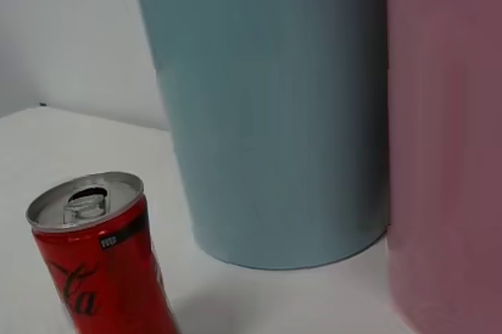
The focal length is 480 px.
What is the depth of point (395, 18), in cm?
19.1
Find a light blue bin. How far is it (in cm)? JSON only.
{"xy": [263, 7], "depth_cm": 22.6}
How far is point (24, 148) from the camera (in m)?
0.636
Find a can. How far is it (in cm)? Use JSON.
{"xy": [99, 245], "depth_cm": 19.4}
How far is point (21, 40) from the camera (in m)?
0.788
